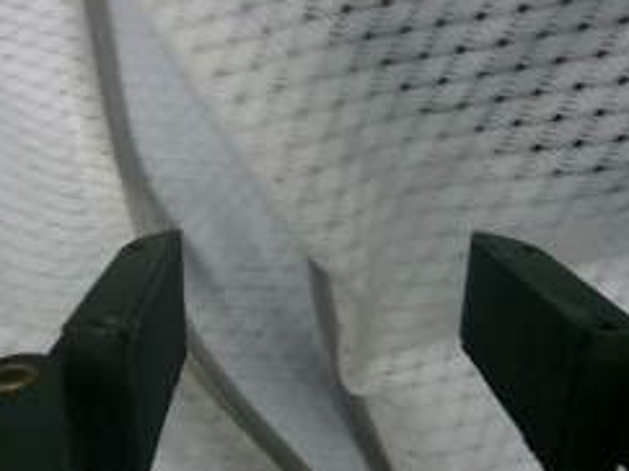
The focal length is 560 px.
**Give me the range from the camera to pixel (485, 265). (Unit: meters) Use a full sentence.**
Pixel (485, 265) sits 0.097 meters from the camera.

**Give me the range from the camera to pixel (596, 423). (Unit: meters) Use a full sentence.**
Pixel (596, 423) sits 0.074 meters from the camera.

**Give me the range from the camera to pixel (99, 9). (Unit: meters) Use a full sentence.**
Pixel (99, 9) sits 0.177 meters from the camera.

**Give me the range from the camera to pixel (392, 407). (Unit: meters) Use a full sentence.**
Pixel (392, 407) sits 0.143 meters from the camera.

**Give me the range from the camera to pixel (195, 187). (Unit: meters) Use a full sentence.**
Pixel (195, 187) sits 0.163 meters from the camera.

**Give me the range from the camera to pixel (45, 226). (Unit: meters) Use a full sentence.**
Pixel (45, 226) sits 0.157 meters from the camera.

